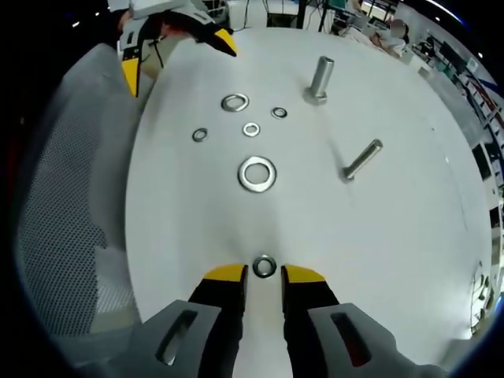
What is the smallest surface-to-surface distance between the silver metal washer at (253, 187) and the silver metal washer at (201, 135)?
Approximately 0.05m.
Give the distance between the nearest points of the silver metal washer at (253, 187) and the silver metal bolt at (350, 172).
Approximately 0.07m.
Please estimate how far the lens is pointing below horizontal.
Approximately 69 degrees.
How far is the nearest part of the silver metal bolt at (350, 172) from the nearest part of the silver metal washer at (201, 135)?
Approximately 0.14m.
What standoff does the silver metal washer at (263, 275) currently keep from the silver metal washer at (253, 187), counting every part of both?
Approximately 0.05m.
